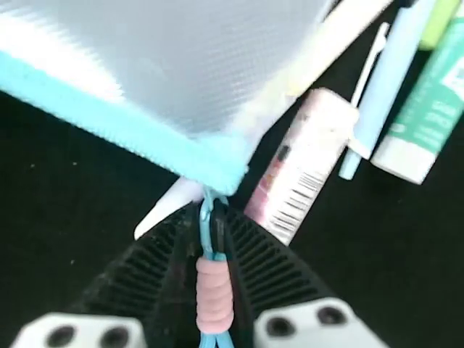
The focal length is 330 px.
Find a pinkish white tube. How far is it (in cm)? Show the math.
Position in the image: (304, 164)
Endpoints: (276, 150), (327, 178)
Size in pixels = √((327 - 276)² + (178 - 150)²) = 58 px
Real size ≈ 2.1 cm
Depth = focal length × real size / size in pixels = 330 × 2.1 / 58 = 11.9 cm
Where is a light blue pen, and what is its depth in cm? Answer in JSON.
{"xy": [383, 88], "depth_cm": 12.9}
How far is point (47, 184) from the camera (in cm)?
12.2
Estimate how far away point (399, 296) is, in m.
0.156
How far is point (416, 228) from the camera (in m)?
0.149
